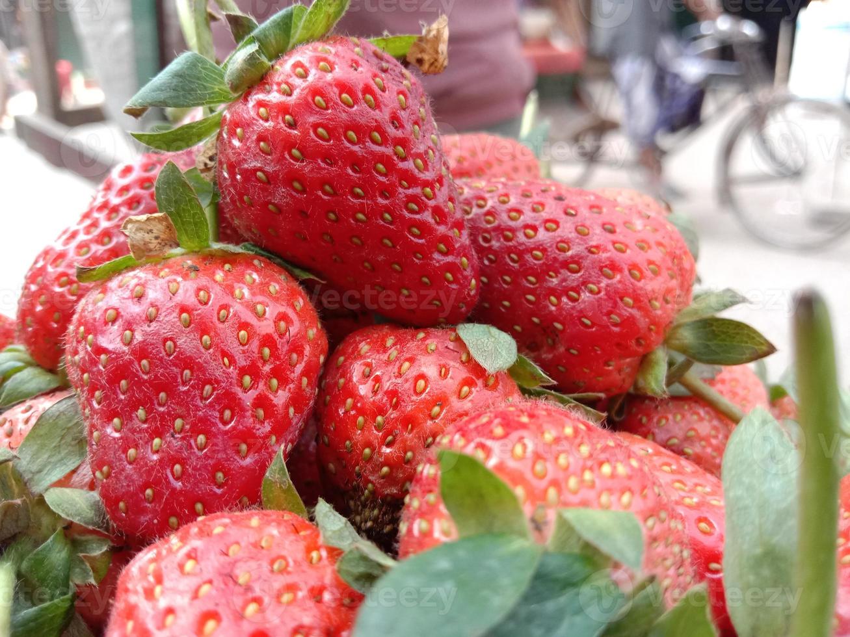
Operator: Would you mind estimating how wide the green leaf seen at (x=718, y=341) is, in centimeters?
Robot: 0.7
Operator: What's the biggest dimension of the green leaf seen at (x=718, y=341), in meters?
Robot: 0.017
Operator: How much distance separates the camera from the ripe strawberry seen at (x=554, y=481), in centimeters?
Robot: 13.9
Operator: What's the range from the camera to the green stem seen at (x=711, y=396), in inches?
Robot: 7.7
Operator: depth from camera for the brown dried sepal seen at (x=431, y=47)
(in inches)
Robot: 7.2
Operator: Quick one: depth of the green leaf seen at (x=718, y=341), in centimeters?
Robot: 18.9
